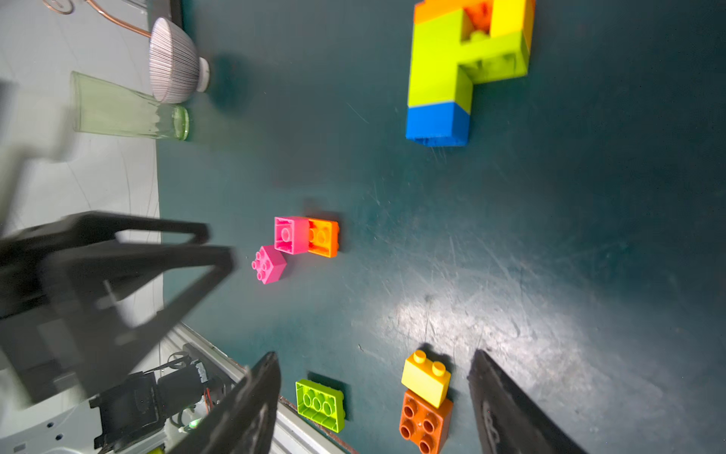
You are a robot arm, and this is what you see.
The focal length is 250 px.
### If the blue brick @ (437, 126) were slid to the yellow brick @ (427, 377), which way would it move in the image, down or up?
down

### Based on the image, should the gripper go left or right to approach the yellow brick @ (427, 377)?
right

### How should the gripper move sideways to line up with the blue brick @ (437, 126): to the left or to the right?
right

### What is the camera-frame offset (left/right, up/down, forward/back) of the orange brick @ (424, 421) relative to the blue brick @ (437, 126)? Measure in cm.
left 0.3 cm, down 19.0 cm, forward 2.3 cm

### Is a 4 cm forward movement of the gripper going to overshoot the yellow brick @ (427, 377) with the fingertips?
no

